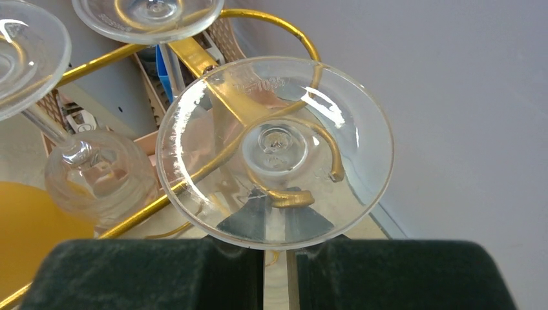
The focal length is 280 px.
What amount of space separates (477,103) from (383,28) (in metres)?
0.117

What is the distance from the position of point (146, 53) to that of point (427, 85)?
44.8cm

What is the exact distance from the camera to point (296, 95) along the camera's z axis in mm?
118

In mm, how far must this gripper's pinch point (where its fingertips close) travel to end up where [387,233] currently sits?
350

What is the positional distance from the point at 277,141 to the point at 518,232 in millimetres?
291

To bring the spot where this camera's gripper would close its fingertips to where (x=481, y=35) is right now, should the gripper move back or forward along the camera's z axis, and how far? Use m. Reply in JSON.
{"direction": "forward", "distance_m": 0.067}

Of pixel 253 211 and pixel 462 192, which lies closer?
pixel 253 211

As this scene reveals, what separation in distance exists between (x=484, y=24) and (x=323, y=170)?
203 millimetres

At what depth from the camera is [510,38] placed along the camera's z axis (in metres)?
0.201

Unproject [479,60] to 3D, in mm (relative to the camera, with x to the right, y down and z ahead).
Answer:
(163, -81, 226)

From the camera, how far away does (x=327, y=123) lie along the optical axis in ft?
0.376

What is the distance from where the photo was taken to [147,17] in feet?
0.425

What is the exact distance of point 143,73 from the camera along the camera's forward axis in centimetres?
53.3

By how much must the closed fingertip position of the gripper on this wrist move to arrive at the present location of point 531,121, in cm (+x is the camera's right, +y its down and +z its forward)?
(19.7, -4.5, 6.5)

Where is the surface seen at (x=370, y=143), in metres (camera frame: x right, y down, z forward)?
(0.036, -0.007, 0.111)

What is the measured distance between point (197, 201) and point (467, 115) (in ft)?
0.869

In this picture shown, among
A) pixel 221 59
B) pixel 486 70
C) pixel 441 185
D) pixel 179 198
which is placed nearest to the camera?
pixel 179 198

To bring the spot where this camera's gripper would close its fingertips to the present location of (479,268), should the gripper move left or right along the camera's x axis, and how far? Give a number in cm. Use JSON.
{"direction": "right", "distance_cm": 2.5}

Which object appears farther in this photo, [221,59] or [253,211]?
[221,59]

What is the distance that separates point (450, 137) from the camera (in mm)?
284

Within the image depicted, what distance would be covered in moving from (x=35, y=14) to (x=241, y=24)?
521mm

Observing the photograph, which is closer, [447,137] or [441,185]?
[447,137]

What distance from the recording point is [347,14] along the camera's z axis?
0.321 metres

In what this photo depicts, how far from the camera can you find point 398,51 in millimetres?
286

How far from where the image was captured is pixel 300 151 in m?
0.110

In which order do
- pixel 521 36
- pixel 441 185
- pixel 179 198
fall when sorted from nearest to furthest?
pixel 179 198 < pixel 521 36 < pixel 441 185

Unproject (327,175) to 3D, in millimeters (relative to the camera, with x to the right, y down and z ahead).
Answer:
(18, 6, 107)
